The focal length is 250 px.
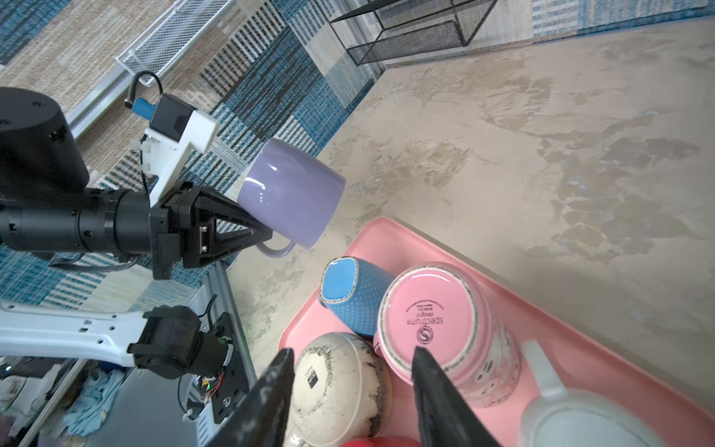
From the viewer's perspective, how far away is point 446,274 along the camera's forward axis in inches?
7.41

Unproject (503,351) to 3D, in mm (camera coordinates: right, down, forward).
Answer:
(108, 88, 181)

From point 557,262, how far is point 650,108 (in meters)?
0.199

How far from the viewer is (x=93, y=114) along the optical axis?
19.01 inches

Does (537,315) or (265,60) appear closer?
(537,315)

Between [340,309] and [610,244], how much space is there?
26.6 cm

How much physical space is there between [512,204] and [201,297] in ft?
2.357

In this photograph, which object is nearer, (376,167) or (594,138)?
(594,138)

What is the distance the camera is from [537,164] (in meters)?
0.319

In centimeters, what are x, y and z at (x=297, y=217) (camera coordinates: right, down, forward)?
(-5.6, -0.2, 25.1)

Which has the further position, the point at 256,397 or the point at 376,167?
the point at 376,167

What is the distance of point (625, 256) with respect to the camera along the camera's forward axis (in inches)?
8.93

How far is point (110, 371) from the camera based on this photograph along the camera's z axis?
0.685m

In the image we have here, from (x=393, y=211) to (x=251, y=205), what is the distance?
242 mm

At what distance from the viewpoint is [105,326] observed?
1.165ft

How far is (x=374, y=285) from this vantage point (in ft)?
0.867

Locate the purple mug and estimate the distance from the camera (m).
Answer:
[291,194], 0.244 m

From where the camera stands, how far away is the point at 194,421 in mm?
434
